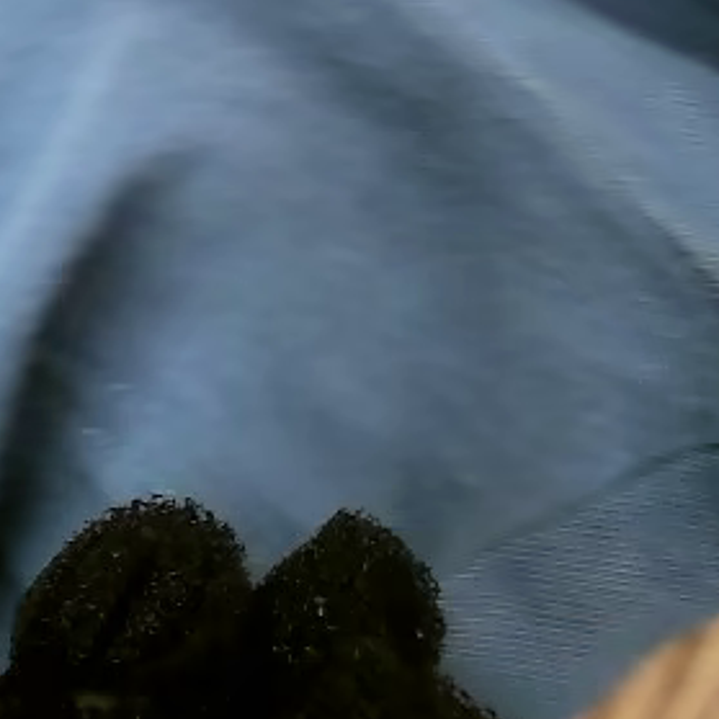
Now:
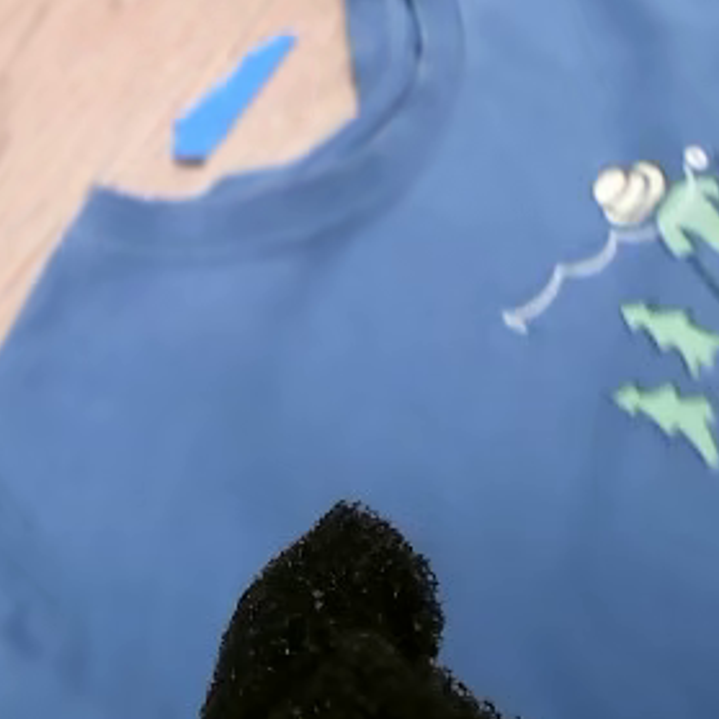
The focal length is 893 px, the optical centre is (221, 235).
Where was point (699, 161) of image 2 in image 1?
out of view
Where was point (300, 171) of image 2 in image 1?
out of view
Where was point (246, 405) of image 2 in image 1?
out of view
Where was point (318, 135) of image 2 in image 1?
out of view
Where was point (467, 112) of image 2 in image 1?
out of view
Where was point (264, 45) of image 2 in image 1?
out of view
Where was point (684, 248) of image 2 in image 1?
out of view
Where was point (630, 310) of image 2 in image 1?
out of view
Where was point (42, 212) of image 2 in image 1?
out of view
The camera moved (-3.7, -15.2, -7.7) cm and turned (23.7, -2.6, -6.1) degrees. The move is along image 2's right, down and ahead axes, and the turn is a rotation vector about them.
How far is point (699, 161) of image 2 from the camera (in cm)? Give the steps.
Same point in image 1: out of view, so can't triangulate
Depth by eye ≈ 27.3 cm
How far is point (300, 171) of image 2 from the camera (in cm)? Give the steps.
Same point in image 1: out of view, so can't triangulate
Depth by eye ≈ 29.7 cm
